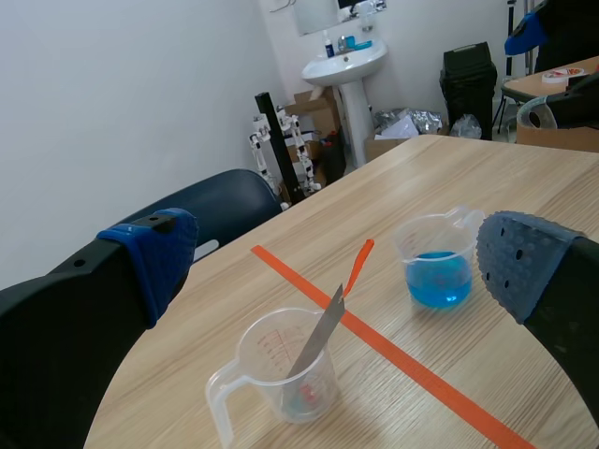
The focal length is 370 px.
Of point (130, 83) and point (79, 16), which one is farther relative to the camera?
point (130, 83)

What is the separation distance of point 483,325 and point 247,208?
1.868ft

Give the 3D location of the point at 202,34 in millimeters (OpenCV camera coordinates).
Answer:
(-506, -998, 1847)

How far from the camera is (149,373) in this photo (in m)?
0.487

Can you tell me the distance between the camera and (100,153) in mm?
1419

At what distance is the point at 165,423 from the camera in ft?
1.357

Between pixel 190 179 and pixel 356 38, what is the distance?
147.4 cm

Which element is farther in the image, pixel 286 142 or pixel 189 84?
pixel 286 142

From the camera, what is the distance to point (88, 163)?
4.588 ft

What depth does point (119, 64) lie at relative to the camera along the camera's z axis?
143.3 cm

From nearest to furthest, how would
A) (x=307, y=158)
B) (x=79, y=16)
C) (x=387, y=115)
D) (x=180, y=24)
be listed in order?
(x=79, y=16) < (x=180, y=24) < (x=307, y=158) < (x=387, y=115)

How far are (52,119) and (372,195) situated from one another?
1.206 m

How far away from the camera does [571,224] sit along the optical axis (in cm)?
50.7

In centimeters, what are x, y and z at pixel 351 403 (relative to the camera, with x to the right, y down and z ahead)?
(5.0, 17.6, 37.4)

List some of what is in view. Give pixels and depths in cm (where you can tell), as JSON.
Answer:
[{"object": "spoon cup", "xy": [285, 375]}, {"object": "blue cup", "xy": [439, 267], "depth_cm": 40.3}]

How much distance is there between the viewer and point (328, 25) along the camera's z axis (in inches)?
94.39

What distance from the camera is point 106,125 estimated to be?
4.637ft

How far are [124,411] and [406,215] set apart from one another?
0.506m
